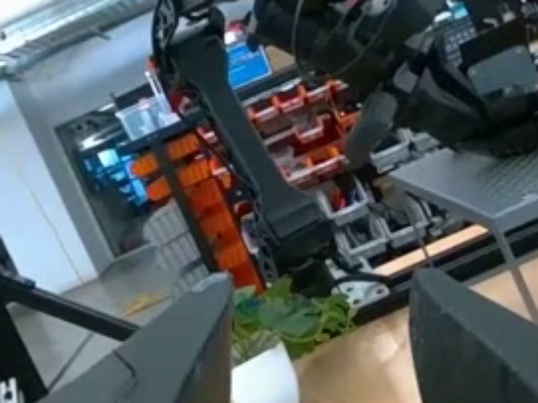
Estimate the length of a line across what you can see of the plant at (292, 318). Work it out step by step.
Physical span: about 8.6 cm
Edges: (289, 278), (295, 357)
Span in pixels = sqrt((295 - 289)^2 + (357 - 278)^2) = 79 px
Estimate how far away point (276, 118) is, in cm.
226.9
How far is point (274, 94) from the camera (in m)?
2.252
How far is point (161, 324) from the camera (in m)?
0.084
